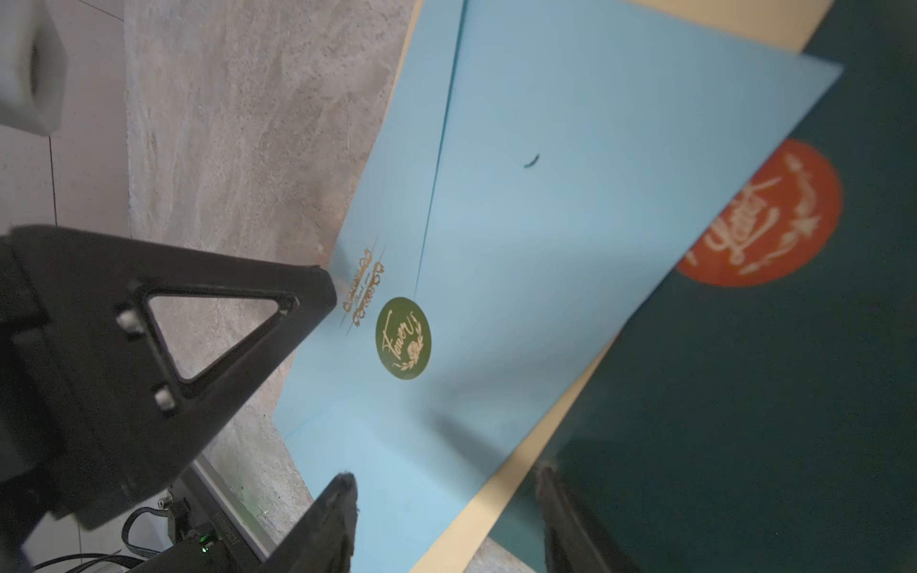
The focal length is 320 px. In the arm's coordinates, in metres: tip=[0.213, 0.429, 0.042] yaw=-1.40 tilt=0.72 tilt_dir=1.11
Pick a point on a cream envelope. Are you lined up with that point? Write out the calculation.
Cream envelope: pixel (476, 516)
Spot straight below the gripper: (487, 450)
Offset right in the picture ≈ -0.004 m
Offset up in the picture ≈ -0.026 m
Picture right, in the arm's axes = (cos(yaw), sin(yaw)) = (cos(-1.40), sin(-1.40)) = (0.170, -0.985)
Picture up, in the arm's axes = (-sin(yaw), cos(yaw)) = (0.985, 0.170)
Move = offset right × picture right + offset up × picture up = -0.004 × (0.170, -0.985) + (-0.026) × (0.985, 0.170) = (-0.026, 0.000) m
Target = tip + move = (0.213, 0.429) + (-0.026, 0.000) = (0.187, 0.429) m
Length of the move = √((-0.026)² + 0.000²) = 0.026 m
Lined up (within 0.02 m)? 0.026 ≥ 0.02, so no
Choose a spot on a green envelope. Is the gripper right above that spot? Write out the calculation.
Green envelope: pixel (744, 421)
Spot straight below the gripper: (487, 450)
Offset right in the picture ≈ 0.068 m
Offset up in the picture ≈ 0.027 m
Picture right, in the arm's axes = (cos(yaw), sin(yaw)) = (cos(-1.40), sin(-1.40)) = (0.170, -0.985)
Picture up, in the arm's axes = (-sin(yaw), cos(yaw)) = (0.985, 0.170)
Move = offset right × picture right + offset up × picture up = 0.068 × (0.170, -0.985) + 0.027 × (0.985, 0.170) = (0.038, -0.062) m
Target = tip + move = (0.213, 0.429) + (0.038, -0.062) = (0.251, 0.367) m
Length of the move = √(0.038² + (-0.062)²) = 0.073 m
Lined up (within 0.02 m)? 0.073 ≥ 0.02, so no
